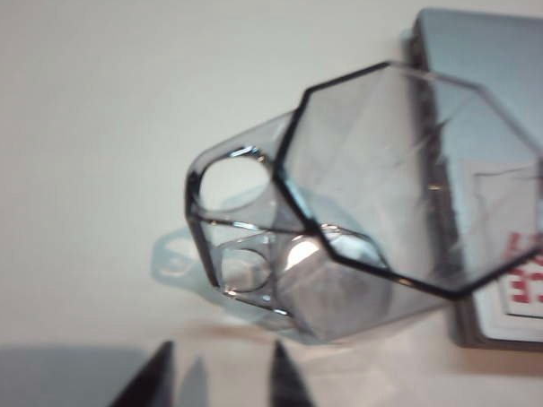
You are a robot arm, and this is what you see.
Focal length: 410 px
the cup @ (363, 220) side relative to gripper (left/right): right
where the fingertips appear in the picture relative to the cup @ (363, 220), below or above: below
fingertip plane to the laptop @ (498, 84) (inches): 7.5
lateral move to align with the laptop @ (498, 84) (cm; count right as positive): 15.3
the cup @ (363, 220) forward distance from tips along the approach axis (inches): 4.9
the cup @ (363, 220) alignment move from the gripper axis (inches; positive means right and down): 2.5, 1.7
